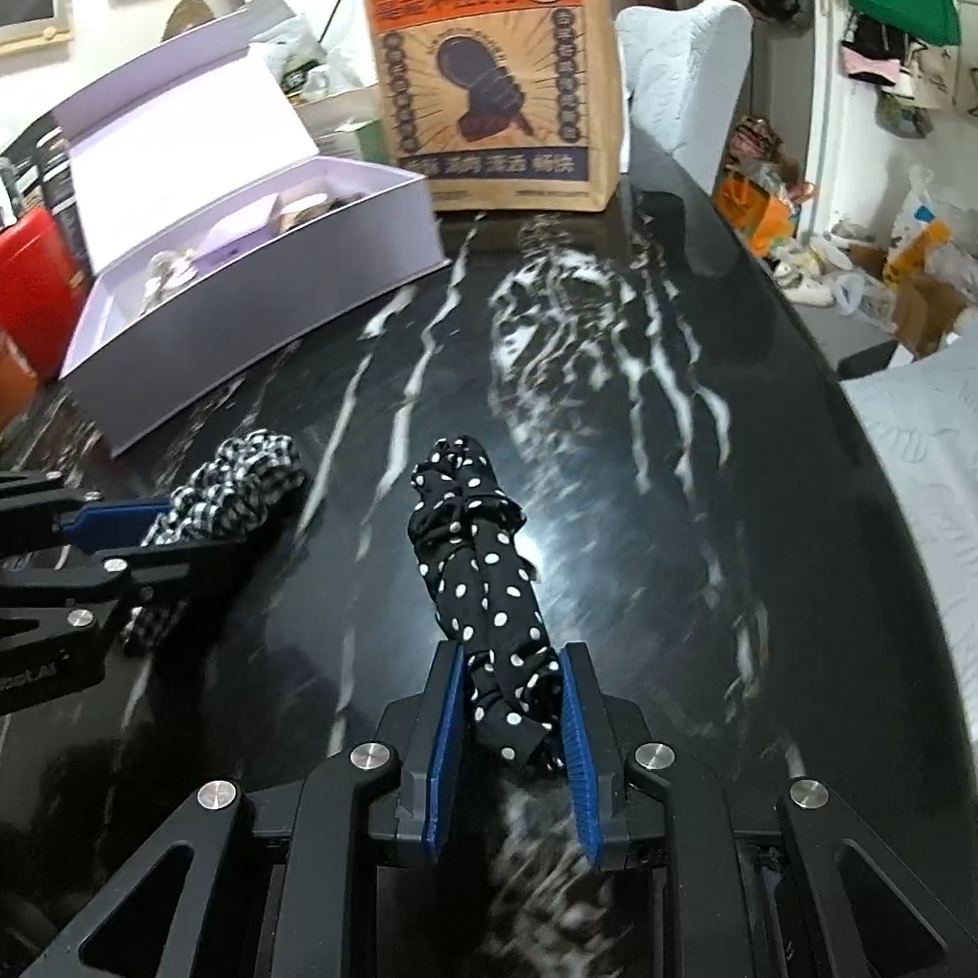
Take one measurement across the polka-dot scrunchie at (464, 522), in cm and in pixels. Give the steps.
True size ~ 2.4 cm
Edge pixels: (439, 623), (534, 595)
Size in pixels = sqrt((534 - 439)**2 + (623 - 595)**2) = 99 px
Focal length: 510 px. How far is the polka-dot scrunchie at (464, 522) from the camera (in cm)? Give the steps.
Distance = focal length * true size / size in pixels = 510 * 2.4 / 99 = 12.4 cm
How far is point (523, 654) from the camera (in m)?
0.11
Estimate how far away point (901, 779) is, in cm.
9.6
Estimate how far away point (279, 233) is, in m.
0.26
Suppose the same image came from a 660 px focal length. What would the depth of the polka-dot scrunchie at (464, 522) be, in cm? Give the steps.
Distance = focal length * true size / size in pixels = 660 * 2.4 / 99 = 16.0 cm
